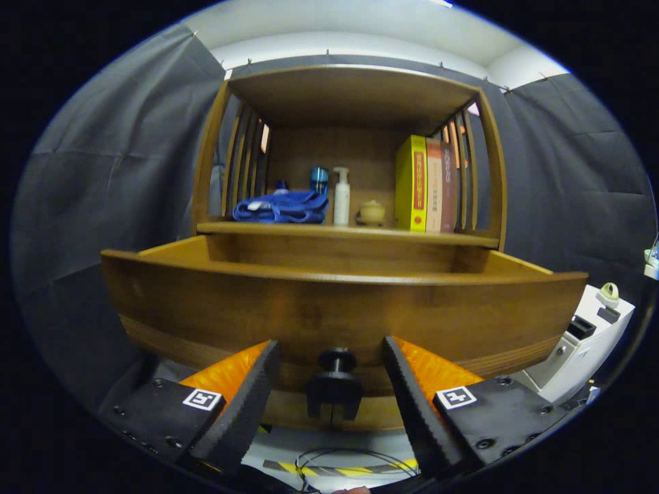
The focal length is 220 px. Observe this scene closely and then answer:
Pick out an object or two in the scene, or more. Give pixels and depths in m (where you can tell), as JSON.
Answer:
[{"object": "blue bottle", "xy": [319, 180], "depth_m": 0.616}, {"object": "crumpled blue cloth", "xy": [281, 207], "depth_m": 0.444}, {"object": "small tan jar", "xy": [371, 212], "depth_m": 0.603}, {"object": "white pump bottle", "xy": [341, 197], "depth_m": 0.635}, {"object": "white box", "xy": [582, 343]}, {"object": "wooden drawer", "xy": [342, 309], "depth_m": 0.139}]

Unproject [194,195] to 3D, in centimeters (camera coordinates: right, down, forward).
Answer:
(-24.6, -10.9, 34.9)

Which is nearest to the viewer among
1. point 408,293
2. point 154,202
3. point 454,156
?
point 408,293

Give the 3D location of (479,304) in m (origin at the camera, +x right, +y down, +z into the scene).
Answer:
(0.110, 0.047, 0.134)

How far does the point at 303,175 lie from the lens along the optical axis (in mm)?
687

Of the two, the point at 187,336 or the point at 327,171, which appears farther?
the point at 327,171

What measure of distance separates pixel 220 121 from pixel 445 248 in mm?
544

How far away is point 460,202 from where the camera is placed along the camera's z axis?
46.9cm

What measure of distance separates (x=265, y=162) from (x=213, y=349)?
0.662 meters

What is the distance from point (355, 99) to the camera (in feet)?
1.498

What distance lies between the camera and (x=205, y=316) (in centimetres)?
14.9

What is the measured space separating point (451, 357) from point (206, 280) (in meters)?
0.203

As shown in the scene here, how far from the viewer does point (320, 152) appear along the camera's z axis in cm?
67.7

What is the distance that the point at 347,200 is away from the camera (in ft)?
2.106

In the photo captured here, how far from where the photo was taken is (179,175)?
78.2cm

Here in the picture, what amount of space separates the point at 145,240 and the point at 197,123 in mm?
706

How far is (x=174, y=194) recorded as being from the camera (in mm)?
770

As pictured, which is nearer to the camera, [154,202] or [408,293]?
[408,293]
